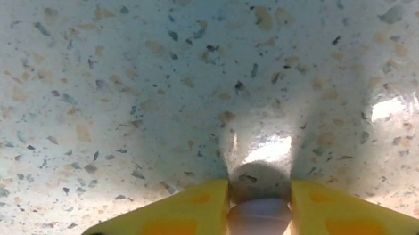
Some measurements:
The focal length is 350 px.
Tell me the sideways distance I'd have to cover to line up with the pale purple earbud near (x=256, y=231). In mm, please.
Around 1 mm to the left.
